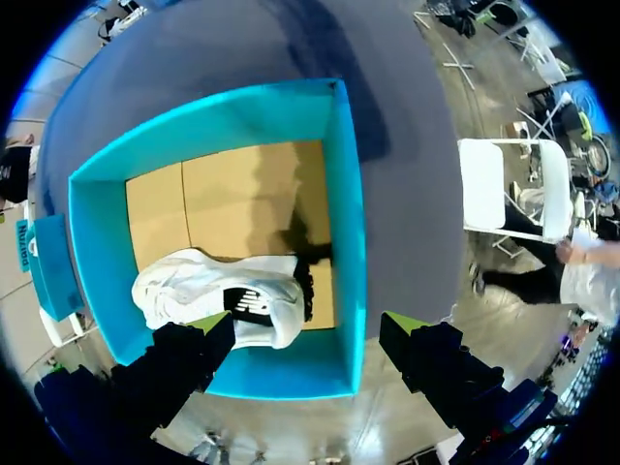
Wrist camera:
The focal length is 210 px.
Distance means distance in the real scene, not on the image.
Please compute the straight-line distance between point (232,370) and point (191,111). Roughly is fine. Say it as you would aloud.
twenty-eight centimetres

What's the distance from my viewpoint to point (430,341)? Roughly is fine. Say it as you would aloud.
six centimetres

Going by depth from the camera, is point (323,364) the nearer one relative to point (373,396)? Write 1 for yes and 0 for no.
1

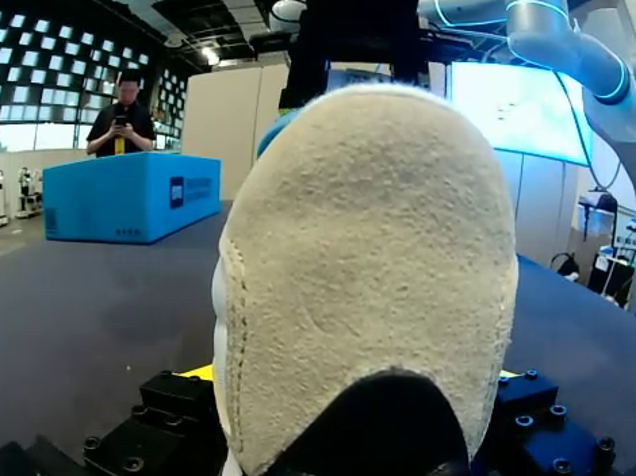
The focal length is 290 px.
Please compute the straight-line distance between the shoe at (367,258) and point (206,353). Roughly is fine. Say it as you would aloud.
fifteen centimetres

What's the distance from my viewpoint to the shoe at (367,258)? Roughly is fine. Say it as you would aloud.
five centimetres

Going by depth from the camera, is point (271,68) the nearer one relative to point (206,353)? Write 1 for yes and 0 for no.
0

